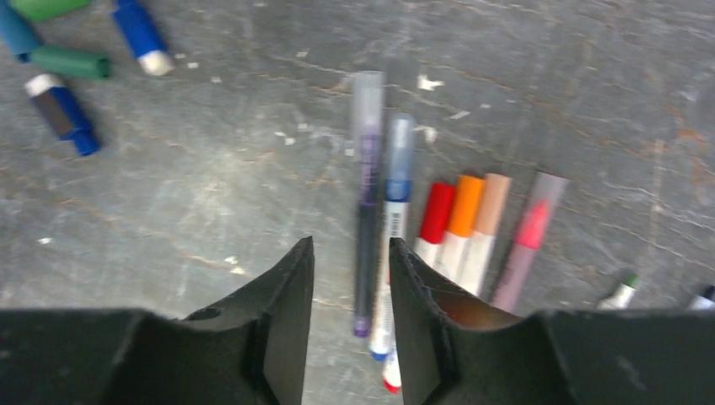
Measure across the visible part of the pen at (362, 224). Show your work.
Real size ≈ 14.0 cm
Endpoints: (359, 337), (368, 72)
Size in the image = √((368 - 359)² + (337 - 72)²) = 265 px
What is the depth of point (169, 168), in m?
0.193
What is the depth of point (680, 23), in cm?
17.2
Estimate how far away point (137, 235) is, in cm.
20.2
